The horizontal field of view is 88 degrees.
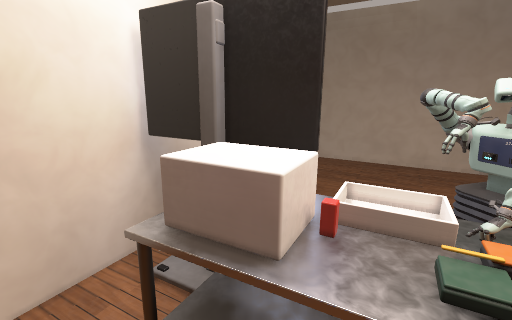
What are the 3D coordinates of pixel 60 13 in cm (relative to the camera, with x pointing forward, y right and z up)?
(171.5, -125.4, 94.0)

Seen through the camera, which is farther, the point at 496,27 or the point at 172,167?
the point at 496,27

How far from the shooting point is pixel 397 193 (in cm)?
127.6

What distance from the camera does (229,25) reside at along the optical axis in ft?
5.606

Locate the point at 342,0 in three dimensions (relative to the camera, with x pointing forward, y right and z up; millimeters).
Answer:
(4656, 1507, 2779)

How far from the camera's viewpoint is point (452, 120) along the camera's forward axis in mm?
1400

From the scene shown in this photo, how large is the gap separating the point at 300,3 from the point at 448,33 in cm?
497.4

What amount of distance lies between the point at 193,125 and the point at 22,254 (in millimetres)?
1355

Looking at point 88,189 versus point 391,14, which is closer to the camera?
point 88,189

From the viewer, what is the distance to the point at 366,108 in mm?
5807

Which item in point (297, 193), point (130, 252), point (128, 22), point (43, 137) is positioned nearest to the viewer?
point (297, 193)

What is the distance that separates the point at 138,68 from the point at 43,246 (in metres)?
1.492

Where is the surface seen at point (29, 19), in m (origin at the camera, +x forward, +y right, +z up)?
(1.580, -1.339, 0.831)

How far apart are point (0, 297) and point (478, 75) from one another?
22.427ft

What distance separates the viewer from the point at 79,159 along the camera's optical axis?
6.300 ft

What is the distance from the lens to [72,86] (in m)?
1.825

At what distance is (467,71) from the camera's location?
488.6 centimetres

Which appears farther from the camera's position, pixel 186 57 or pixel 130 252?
pixel 130 252

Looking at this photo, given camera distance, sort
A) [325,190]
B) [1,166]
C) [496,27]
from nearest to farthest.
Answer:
[1,166], [325,190], [496,27]

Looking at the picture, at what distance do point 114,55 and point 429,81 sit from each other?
5.489m

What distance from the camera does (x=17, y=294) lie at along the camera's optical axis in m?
1.684

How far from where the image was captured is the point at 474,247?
38.02 inches

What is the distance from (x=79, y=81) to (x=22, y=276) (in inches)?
52.00
